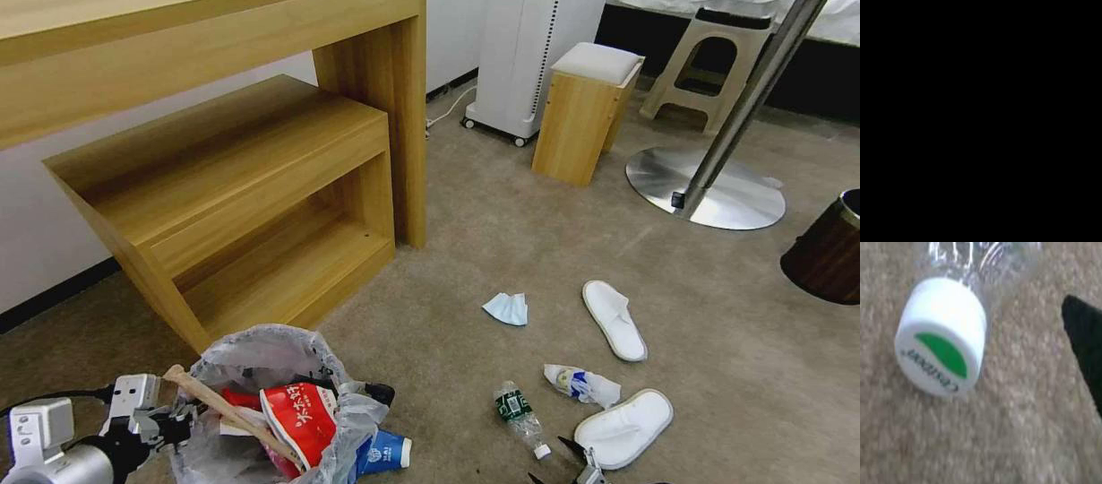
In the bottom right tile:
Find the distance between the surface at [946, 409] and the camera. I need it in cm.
Approximately 15.0 cm.
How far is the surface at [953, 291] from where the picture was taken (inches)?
Approximately 5.2 in.
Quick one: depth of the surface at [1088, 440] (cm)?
Approximately 16.7 cm.
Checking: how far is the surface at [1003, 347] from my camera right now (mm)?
Approximately 177 mm.
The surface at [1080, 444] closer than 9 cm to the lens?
No.
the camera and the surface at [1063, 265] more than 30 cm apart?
No.
